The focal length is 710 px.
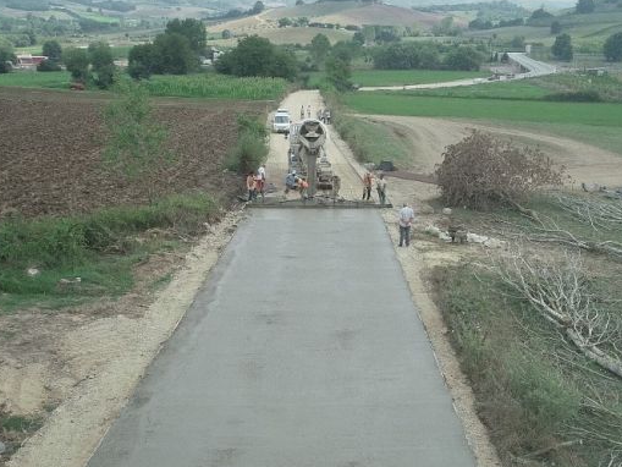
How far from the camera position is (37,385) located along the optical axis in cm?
1204

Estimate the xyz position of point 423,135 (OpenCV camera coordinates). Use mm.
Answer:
(7575, -6629, 47588)

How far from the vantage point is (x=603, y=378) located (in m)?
12.7

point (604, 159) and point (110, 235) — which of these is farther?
point (604, 159)

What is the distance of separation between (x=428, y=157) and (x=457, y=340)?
2758 cm

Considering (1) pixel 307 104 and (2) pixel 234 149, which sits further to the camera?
(1) pixel 307 104

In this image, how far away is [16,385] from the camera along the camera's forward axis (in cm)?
1194

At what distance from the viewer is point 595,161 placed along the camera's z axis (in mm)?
41049

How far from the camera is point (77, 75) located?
79.7 m

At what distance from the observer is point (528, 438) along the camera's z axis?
33.6 ft

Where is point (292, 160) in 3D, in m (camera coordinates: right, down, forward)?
(-0.75, -2.98, 29.16)

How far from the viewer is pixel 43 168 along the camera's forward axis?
105 ft

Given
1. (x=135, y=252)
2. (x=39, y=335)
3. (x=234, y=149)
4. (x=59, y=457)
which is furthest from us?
(x=234, y=149)

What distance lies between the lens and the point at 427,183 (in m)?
31.0

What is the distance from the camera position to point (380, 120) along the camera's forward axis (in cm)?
5429

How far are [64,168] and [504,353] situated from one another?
2475cm

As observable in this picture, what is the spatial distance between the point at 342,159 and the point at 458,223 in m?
12.7

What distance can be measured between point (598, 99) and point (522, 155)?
58.1 metres

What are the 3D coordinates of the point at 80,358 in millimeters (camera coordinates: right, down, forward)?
(-4205, 2282, 13108)

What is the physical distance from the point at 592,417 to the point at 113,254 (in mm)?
12630

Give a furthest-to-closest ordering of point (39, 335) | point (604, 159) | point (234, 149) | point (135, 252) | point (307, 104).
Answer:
point (307, 104) > point (604, 159) > point (234, 149) > point (135, 252) > point (39, 335)

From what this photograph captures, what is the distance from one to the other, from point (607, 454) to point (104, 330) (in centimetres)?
949

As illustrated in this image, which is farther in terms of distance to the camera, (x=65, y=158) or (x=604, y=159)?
(x=604, y=159)
